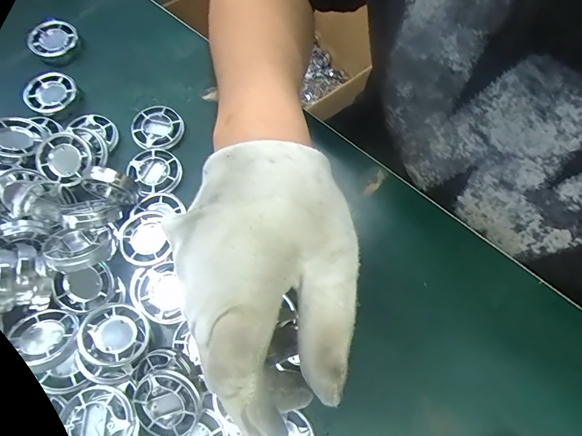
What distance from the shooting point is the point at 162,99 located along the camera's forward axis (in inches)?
12.80

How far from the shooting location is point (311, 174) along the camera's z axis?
186mm

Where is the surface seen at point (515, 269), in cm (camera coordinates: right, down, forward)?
(16.1, 3.7, 28.3)

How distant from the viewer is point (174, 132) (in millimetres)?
310

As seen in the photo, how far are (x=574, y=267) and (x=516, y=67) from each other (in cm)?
16.1

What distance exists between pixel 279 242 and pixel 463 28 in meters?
0.210

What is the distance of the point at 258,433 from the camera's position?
15.2 centimetres

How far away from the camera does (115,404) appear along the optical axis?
8.62 inches

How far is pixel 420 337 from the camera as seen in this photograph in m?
0.265

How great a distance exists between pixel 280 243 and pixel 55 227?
0.617ft

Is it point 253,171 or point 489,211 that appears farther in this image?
point 489,211

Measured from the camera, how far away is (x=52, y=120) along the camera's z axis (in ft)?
1.018

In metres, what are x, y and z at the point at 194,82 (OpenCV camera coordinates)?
(-0.082, -0.116, 0.337)

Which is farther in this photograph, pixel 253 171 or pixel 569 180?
pixel 569 180

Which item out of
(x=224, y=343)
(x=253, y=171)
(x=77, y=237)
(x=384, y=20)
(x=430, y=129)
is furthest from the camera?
(x=430, y=129)

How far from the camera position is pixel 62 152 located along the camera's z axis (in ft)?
0.909

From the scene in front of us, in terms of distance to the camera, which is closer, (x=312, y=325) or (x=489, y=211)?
(x=312, y=325)

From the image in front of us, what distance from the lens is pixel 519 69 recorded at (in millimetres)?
261

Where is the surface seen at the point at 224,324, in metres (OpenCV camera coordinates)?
(-0.025, 0.041, 0.150)

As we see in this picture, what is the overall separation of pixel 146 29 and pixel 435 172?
0.304 metres

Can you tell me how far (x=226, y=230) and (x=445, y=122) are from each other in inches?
9.14

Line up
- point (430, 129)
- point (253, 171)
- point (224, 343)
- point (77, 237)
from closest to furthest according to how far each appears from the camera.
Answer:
point (224, 343), point (253, 171), point (77, 237), point (430, 129)

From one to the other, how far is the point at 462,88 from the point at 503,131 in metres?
0.044
